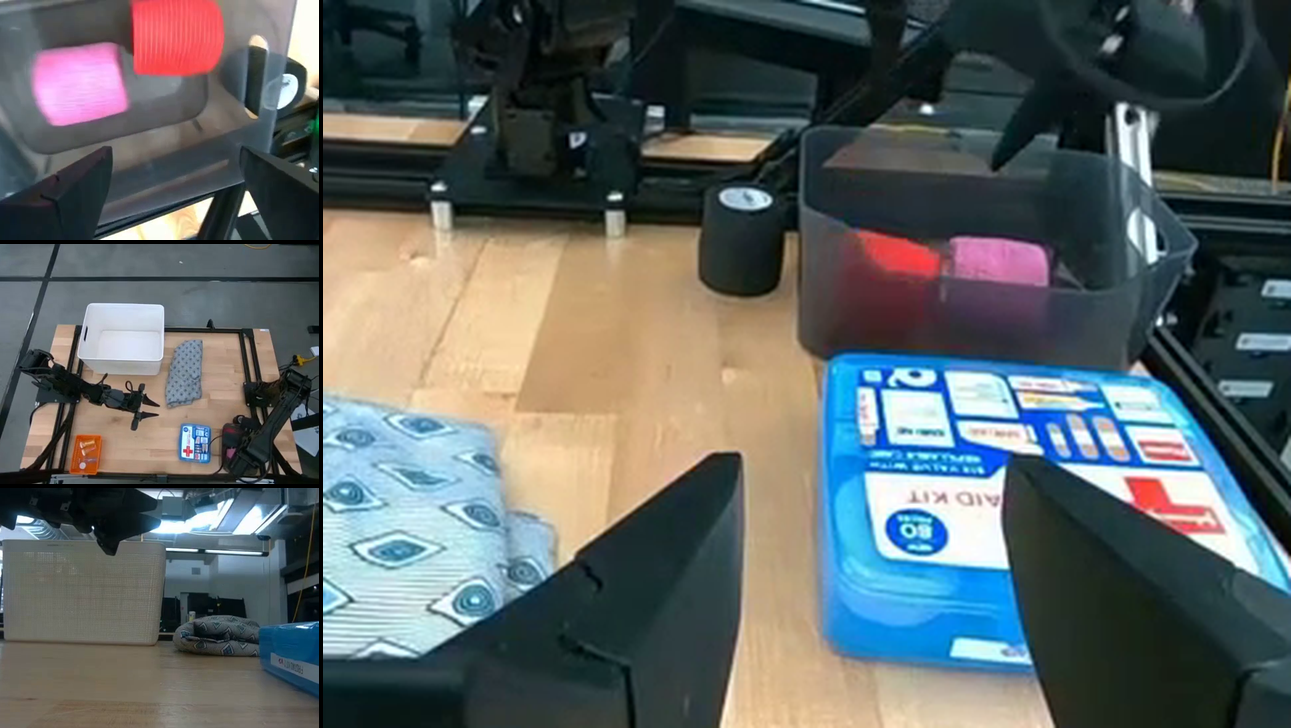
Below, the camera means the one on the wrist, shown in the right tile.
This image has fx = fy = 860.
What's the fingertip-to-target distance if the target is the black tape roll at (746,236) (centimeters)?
about 37.5 centimetres
